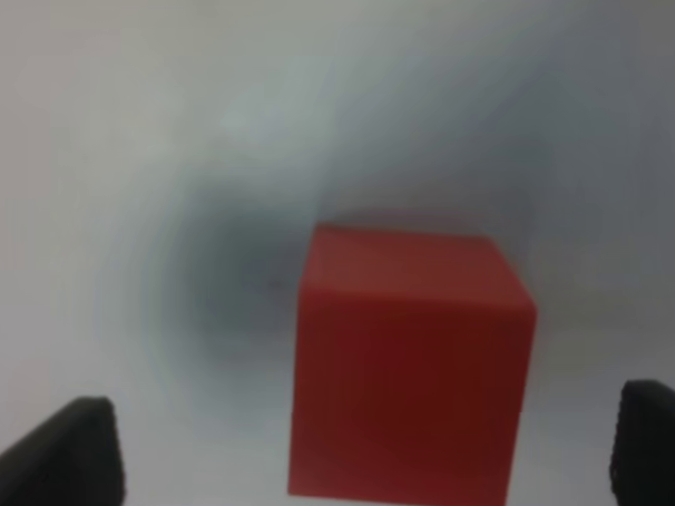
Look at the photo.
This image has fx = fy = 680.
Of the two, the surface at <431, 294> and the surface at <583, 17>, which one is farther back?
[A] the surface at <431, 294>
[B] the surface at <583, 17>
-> B
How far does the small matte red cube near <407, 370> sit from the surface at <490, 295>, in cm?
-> 2.0 cm
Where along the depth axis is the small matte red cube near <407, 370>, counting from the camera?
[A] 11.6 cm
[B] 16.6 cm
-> A
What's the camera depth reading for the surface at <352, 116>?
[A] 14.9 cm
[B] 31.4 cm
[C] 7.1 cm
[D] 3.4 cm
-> A
